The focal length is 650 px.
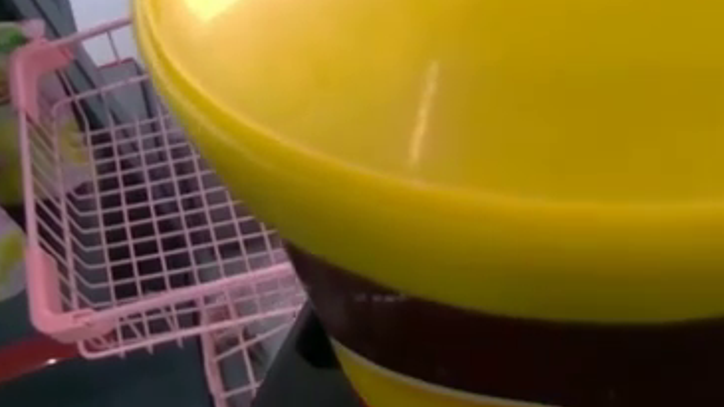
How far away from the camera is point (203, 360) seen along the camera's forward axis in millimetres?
1157

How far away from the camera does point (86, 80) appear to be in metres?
0.758

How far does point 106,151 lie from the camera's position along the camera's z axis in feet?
2.610

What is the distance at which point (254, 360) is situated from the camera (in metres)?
1.185

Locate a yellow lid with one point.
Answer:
(590, 78)

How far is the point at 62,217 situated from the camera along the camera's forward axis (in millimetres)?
651

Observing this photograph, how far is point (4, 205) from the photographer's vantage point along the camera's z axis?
2.620 ft

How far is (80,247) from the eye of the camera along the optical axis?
0.651 metres
